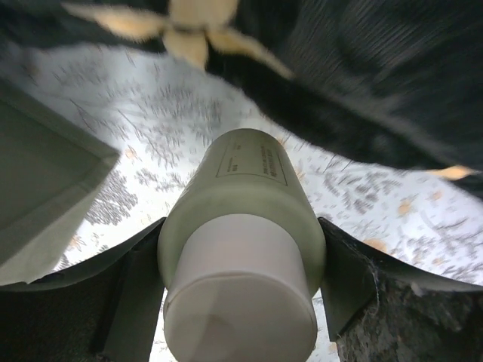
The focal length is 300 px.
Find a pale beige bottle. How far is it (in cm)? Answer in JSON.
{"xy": [242, 246], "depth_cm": 9.1}
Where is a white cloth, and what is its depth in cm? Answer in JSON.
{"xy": [149, 105], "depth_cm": 28.1}
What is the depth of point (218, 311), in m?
0.082
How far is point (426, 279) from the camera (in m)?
0.070
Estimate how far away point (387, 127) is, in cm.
21.0
